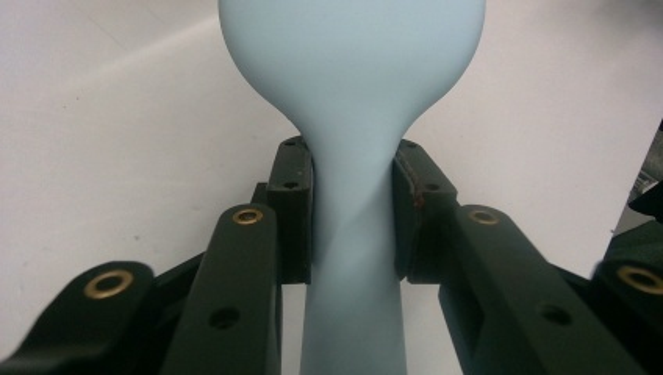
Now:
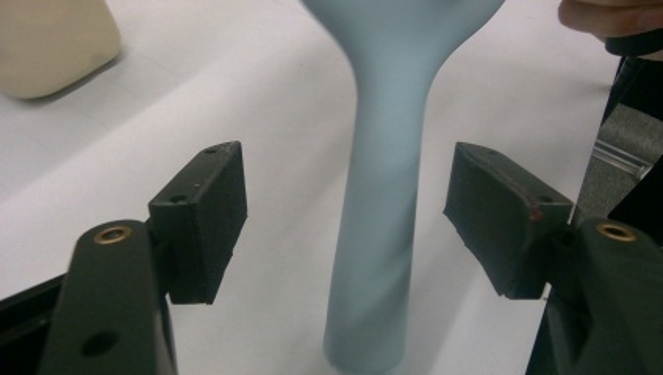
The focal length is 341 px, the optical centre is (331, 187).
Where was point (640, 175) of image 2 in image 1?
[643, 189]
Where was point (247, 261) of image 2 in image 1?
hidden
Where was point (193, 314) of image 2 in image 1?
hidden
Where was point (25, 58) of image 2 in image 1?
out of view
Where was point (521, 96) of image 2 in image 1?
[599, 59]
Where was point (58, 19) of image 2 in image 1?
out of view
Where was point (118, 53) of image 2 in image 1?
out of view
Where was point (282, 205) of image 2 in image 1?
hidden
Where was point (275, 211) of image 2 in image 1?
hidden
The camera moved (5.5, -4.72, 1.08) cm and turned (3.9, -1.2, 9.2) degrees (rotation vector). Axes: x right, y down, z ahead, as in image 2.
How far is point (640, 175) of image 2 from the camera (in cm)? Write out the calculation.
Match in image 1: (643, 189)
Lens distortion: small
Without the rotation = (643, 189) rotated by (-3.9, 1.2, -9.2) degrees = (654, 161)
Disparity in x = 654 - 640 = 14 px
Pixels from centre = 654 - 331 = 323 px
Depth = (focal length * move right - pixels from centre * move ahead) / disparity = (341 * 5.5 - 323 * 1.08) / 14 = (1875.5 - 348.84) / 14 = 1526.66 / 14 = 109.0 cm
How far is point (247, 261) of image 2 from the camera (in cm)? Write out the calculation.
Match in image 1: hidden, so can't triangulate
Depth: about 17.5 cm
